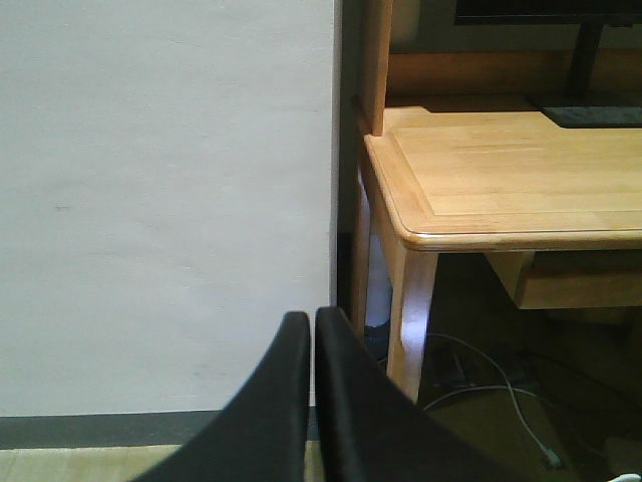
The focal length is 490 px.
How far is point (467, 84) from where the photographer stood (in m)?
0.969

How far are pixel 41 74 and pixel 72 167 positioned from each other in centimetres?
14.6

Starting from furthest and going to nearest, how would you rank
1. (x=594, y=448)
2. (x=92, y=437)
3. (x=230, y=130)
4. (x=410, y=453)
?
(x=594, y=448), (x=92, y=437), (x=230, y=130), (x=410, y=453)

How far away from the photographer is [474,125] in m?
0.822

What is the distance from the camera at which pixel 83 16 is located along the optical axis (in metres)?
0.684

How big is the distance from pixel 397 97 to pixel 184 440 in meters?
0.879

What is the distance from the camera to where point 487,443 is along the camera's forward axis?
3.781 ft

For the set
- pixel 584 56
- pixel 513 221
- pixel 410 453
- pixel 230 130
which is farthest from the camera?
pixel 584 56

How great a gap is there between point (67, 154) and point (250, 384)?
802 millimetres

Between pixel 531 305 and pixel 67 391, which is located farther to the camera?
pixel 67 391

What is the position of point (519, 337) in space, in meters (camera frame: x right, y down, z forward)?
(0.594, 0.333, 1.431)

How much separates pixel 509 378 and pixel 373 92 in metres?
0.913

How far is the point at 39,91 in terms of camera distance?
734mm

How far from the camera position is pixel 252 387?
84 mm

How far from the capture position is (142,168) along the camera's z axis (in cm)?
80.0

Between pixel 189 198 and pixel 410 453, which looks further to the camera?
pixel 189 198

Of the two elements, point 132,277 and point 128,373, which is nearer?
point 132,277

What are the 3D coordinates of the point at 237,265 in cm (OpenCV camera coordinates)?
(-13.3, 8.1, 90.0)

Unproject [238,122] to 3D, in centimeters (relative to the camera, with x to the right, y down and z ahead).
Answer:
(-11.1, -15.2, 76.7)

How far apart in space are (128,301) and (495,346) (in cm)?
99.5

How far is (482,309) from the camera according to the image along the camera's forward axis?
1.534 metres

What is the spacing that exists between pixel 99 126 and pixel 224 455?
30.90 inches

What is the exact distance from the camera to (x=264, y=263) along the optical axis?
90.0cm
